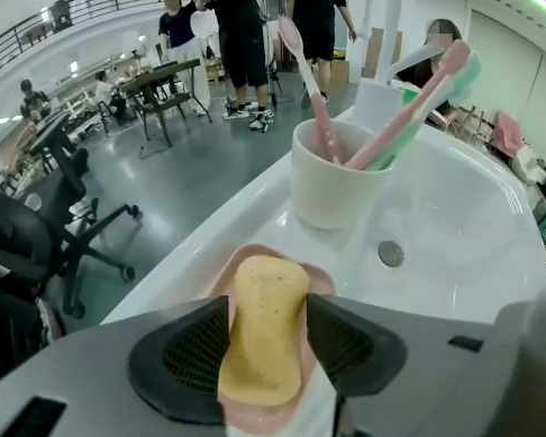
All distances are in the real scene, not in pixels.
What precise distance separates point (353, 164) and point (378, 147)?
2.1 cm

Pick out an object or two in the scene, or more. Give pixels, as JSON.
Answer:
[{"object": "pink dish", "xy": [270, 420]}]

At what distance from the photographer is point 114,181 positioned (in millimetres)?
1123

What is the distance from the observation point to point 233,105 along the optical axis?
4.915 feet

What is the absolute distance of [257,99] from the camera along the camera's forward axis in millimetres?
1329

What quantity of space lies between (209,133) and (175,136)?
40.0cm

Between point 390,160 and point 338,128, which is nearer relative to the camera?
point 390,160

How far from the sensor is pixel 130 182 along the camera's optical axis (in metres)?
1.08

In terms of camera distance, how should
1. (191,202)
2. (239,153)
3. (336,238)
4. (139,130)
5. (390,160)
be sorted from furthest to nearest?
1. (139,130)
2. (239,153)
3. (191,202)
4. (336,238)
5. (390,160)

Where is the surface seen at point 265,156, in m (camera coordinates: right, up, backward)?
(-0.050, 0.431, -1.140)

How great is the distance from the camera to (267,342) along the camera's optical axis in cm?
8.2

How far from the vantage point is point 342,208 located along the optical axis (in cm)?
12.6

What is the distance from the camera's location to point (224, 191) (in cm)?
94.8

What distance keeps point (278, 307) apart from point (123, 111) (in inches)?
176.44

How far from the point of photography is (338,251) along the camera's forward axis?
0.532 feet

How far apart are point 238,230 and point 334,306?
0.335 feet

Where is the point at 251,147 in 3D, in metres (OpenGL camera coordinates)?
(-0.165, 0.538, -1.224)

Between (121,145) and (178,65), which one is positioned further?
(121,145)
